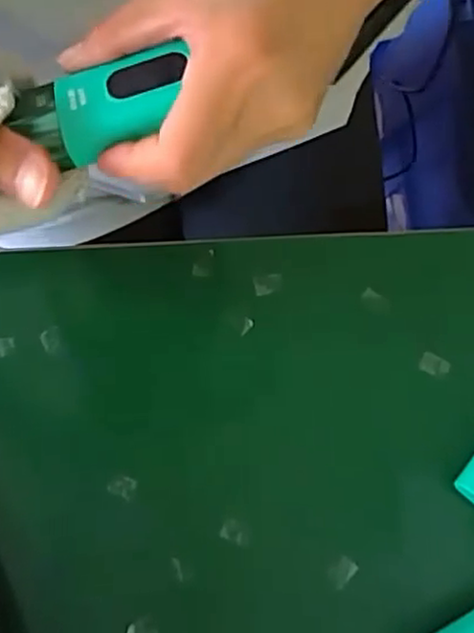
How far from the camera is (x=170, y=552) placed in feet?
0.976

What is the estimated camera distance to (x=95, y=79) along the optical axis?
0.244 meters

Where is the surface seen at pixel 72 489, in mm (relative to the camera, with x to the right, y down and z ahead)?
(-71, 74, 296)

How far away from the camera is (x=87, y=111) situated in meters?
0.241

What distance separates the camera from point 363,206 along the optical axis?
45.3 centimetres

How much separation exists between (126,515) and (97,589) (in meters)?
0.031

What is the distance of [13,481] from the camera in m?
0.296

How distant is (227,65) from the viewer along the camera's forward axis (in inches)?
8.29

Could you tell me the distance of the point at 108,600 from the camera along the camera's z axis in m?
0.291

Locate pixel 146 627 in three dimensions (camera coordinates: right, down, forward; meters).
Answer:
(-0.039, 0.128, 0.293)

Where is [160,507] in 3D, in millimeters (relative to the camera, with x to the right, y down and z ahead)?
(-33, 80, 298)

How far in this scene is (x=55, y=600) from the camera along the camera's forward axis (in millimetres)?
286

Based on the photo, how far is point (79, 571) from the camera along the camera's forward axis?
0.289m
